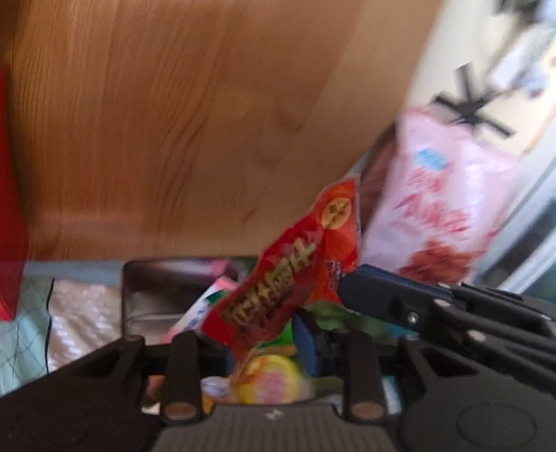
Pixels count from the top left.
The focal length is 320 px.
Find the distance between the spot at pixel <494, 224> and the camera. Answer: 326 millimetres
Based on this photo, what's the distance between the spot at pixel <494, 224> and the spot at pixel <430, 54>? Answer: 215 millimetres
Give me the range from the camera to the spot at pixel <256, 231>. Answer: 408 millimetres
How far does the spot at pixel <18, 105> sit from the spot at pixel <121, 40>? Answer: 104 millimetres
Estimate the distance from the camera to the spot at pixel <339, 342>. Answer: 103 millimetres
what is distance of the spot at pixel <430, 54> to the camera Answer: 276 millimetres
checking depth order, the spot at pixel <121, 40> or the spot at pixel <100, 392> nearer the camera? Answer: The spot at pixel <100, 392>
